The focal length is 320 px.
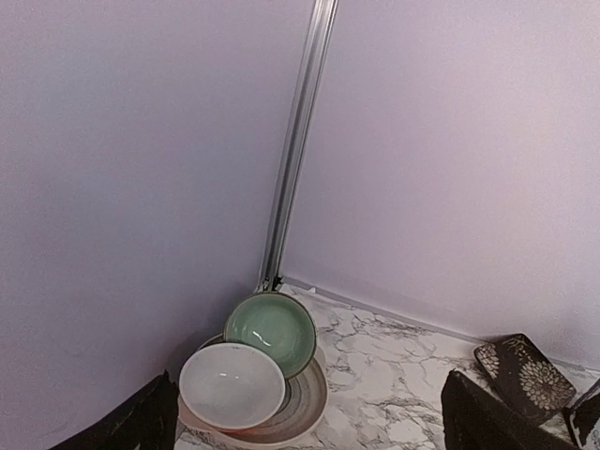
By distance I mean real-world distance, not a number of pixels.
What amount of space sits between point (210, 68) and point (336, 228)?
0.391 m

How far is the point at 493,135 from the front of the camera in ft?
1.478

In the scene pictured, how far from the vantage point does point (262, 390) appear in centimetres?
33.3

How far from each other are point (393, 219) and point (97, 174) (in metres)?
0.479

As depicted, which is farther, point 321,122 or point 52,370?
point 321,122

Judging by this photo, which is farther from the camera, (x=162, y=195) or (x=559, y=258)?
(x=559, y=258)

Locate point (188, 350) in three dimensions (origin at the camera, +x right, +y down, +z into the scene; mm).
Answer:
(-163, 165, 399)

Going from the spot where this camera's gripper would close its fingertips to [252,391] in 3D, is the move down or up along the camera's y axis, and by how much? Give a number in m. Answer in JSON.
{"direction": "down", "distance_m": 0.134}

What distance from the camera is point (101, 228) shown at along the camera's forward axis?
0.644 ft

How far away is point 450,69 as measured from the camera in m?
0.434

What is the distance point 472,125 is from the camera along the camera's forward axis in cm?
45.6

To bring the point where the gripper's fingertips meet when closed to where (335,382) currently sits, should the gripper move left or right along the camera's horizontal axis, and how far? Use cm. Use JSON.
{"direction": "right", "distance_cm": 4.1}

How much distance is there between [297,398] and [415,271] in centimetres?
33.4

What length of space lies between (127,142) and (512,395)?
0.635 metres

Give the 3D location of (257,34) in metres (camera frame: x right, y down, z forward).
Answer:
(-0.056, -0.226, 0.313)

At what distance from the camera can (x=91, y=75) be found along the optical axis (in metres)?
0.143

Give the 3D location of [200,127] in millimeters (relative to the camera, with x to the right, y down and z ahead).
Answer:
(-101, -99, 282)

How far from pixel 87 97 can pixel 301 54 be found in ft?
1.311

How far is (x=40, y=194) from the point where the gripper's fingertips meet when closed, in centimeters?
17.5

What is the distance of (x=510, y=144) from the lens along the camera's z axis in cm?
44.6

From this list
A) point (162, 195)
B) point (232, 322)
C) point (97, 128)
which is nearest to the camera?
point (97, 128)

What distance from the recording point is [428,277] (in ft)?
1.879

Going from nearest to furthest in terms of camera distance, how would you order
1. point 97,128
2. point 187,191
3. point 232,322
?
point 97,128
point 187,191
point 232,322

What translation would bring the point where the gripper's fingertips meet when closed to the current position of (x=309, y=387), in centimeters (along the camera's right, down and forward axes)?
(0.4, 15.3, 29.0)

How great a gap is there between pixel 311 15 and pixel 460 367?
655 millimetres

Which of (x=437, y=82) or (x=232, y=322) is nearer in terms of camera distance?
(x=232, y=322)

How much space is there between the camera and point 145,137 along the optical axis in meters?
0.214
